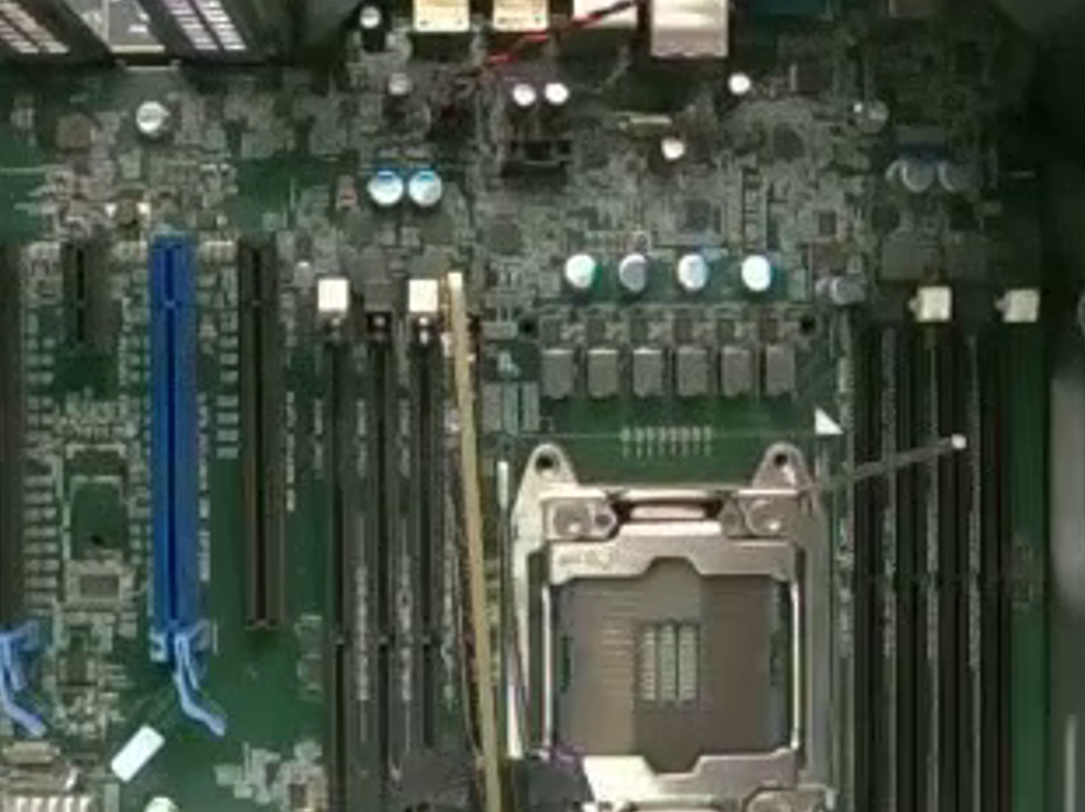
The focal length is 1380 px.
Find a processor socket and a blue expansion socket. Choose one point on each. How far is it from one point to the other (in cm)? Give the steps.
Processor socket: pixel (670, 628), depth ≈ 32.8 cm
Blue expansion socket: pixel (173, 323), depth ≈ 32.1 cm
Difference in the image plane ≈ 13.7 cm
Depth difference = 32.8 - 32.1 = 0.7 cm
Straight-line distance = √(difference in the image plane² + depth difference²) = √(13.7² + 0.7²) = 13.7 cm
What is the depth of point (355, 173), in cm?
33.0
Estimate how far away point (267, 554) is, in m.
0.33
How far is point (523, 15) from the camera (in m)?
0.31
